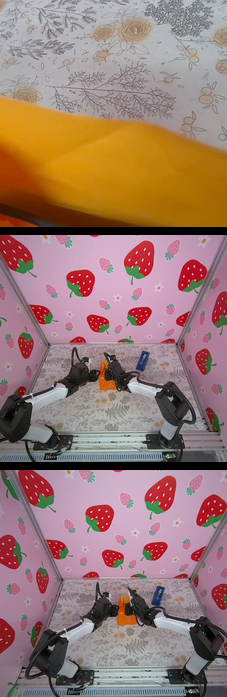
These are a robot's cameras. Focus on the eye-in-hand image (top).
[request] Need to know the nearer one: the spot at column 158, row 36 or the spot at column 181, row 118. Return JSON.
[reply] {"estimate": "spot at column 181, row 118"}
[request] distance camera the spot at column 67, row 44
In m, please. Return JSON.
[reply] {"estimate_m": 0.344}
[request] What's the straight distance from the spot at column 134, row 113 over to the spot at column 182, row 95? In m, please. Return JSON.
[reply] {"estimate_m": 0.053}
[request] What distance separates the spot at column 134, row 113 from the camera? In m, please. Return JSON.
[reply] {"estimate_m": 0.276}
[request] What's the camera depth reading for the spot at column 182, row 95? In m, please. Return JSON.
[reply] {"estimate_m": 0.282}
[request] The spot at column 67, row 44 is how far from the spot at column 197, row 117? In m, please. Return JSON.
[reply] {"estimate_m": 0.193}
[request] What's the range from the camera to the spot at column 115, row 99? In m, please. Return JSON.
[reply] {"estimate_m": 0.289}
